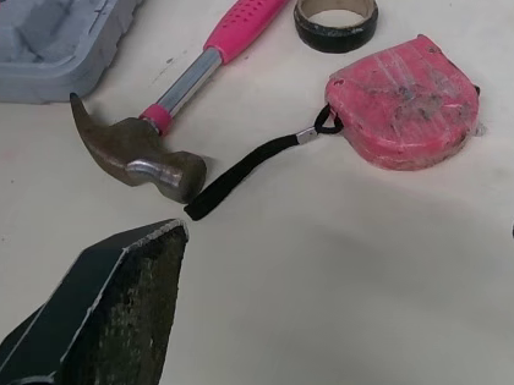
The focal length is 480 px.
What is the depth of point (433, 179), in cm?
20.0
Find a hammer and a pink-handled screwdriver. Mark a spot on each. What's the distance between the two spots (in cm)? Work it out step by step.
Hammer: pixel (126, 149), depth ≈ 19.8 cm
Pink-handled screwdriver: pixel (257, 9), depth ≈ 24.7 cm
Difference across the image ≈ 9.2 cm
Depth difference = 24.7 − 19.8 = 4.9 cm
Straight-line distance = √(difference across the image² + depth difference²) = √(9.2² + 4.9²) = 10.4 cm
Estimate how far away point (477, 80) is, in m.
0.234
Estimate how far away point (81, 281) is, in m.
0.066
